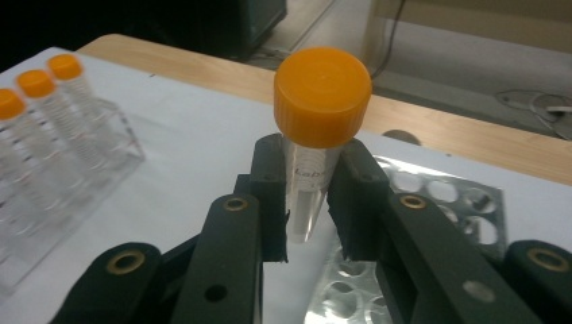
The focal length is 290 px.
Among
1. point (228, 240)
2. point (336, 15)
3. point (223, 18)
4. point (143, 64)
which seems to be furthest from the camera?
point (336, 15)

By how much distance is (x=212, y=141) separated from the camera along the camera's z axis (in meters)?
0.334

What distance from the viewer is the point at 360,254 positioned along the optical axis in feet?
0.269

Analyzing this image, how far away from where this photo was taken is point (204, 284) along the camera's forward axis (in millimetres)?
49

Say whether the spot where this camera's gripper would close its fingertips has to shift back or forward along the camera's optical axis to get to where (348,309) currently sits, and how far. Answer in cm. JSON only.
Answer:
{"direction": "forward", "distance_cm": 3.8}

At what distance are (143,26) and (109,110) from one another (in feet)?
4.460

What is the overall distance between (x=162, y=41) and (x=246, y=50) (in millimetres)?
417

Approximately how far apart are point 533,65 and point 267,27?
158.8 centimetres

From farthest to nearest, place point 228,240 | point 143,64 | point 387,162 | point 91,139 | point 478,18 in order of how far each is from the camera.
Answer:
point 478,18 → point 143,64 → point 91,139 → point 387,162 → point 228,240

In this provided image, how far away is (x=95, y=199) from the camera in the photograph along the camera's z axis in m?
0.279

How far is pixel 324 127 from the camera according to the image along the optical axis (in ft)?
0.199

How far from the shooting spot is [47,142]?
23.6 centimetres

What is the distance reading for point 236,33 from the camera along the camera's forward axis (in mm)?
1457

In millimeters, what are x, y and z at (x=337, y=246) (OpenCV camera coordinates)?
(32, 51, 178)

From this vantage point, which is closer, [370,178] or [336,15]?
[370,178]

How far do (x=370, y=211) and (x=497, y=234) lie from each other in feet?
0.500

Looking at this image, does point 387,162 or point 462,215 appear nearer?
point 462,215

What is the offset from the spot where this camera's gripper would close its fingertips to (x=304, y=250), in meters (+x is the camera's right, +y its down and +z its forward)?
(0.007, 0.069, 0.136)

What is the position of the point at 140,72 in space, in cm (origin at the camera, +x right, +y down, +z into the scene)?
(-21.0, -13.0, 42.4)

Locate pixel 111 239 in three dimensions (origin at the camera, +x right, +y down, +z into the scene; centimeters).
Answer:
(-15.3, 6.8, 25.5)

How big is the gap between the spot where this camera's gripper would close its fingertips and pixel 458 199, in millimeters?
139

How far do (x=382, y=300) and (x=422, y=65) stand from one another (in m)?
1.843

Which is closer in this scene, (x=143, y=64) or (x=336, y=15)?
(x=143, y=64)

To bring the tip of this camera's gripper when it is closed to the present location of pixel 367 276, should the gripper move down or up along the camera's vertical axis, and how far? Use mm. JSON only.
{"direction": "down", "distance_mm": 58}

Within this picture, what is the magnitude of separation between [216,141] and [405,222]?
29.1cm

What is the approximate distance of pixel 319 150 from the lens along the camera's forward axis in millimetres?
69

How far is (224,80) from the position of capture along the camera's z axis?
0.447 metres
